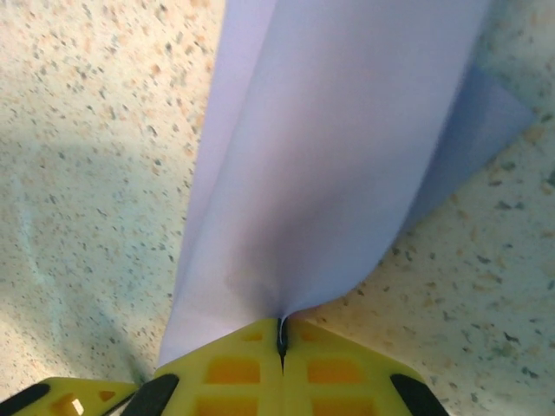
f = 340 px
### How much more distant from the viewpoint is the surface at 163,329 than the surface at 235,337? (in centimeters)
6.2 cm

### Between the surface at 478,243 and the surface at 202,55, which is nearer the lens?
the surface at 478,243

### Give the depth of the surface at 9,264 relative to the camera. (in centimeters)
21.3 cm

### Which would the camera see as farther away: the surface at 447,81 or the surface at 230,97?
the surface at 230,97

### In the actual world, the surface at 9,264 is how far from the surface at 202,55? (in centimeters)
20.4 cm

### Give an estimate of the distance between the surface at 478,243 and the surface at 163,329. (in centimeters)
12.1 cm

